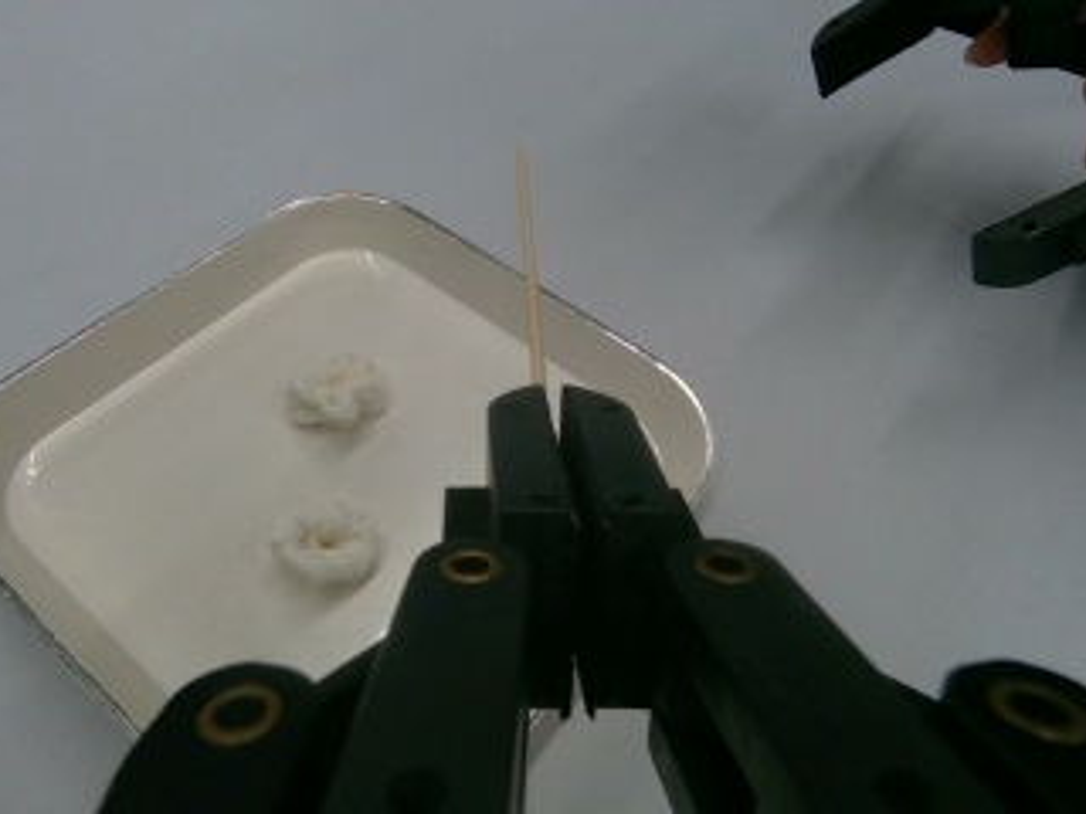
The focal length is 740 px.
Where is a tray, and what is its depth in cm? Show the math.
Position in the image: (127, 466)
Opposite edges: (28, 611), (520, 304)
Apparent size = √((520 − 28)² + (611 − 304)²) = 580 px
Actual size ≈ 14.9 cm
Depth = focal length × actual size / apparent size = 740 × 14.9 / 580 = 19.0 cm
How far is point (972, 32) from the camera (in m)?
0.234
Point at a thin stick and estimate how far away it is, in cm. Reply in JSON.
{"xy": [520, 161], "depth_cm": 28.3}
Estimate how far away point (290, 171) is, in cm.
27.1
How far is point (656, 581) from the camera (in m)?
0.073
